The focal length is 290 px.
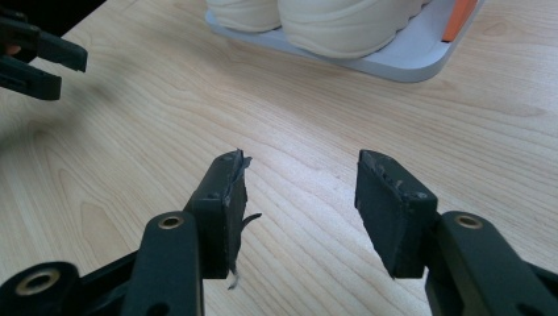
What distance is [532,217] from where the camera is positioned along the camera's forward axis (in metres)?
0.14

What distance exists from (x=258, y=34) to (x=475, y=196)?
0.690ft

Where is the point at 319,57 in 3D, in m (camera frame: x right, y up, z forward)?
(0.033, 0.082, 0.232)

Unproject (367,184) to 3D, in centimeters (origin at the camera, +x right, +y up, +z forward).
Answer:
(2.9, -0.9, 9.2)

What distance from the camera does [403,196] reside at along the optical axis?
0.07 meters

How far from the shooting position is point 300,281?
0.15 m

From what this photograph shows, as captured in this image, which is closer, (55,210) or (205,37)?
(55,210)

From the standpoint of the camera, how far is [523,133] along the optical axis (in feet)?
0.51

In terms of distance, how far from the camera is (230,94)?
24.6 centimetres

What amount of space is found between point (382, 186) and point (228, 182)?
4.4 centimetres

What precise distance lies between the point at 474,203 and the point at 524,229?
22mm

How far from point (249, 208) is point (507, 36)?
207 mm

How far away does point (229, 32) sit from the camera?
0.929 feet

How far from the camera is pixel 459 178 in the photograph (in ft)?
0.51

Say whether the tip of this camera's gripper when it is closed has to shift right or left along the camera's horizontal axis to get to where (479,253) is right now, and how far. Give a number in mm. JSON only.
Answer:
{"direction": "right", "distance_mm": 32}

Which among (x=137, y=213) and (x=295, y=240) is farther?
(x=137, y=213)

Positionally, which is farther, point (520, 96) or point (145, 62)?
point (145, 62)

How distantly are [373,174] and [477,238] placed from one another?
0.105ft

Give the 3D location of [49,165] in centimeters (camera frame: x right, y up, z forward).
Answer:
(-22.1, -0.7, 27.4)

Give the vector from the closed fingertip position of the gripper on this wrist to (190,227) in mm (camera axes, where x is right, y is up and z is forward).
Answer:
(-30, -10, -45)

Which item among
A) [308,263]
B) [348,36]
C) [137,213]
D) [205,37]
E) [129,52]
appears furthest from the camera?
[129,52]

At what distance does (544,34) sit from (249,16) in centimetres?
20.7

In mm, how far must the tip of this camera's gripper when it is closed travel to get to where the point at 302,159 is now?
78

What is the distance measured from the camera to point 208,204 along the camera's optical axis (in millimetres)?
71

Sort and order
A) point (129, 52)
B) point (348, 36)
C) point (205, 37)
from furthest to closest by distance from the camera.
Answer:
point (129, 52), point (205, 37), point (348, 36)

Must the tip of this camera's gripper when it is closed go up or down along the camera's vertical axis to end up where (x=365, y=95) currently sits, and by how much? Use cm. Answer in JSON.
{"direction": "up", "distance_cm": 5.1}

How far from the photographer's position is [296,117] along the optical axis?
21.0 cm
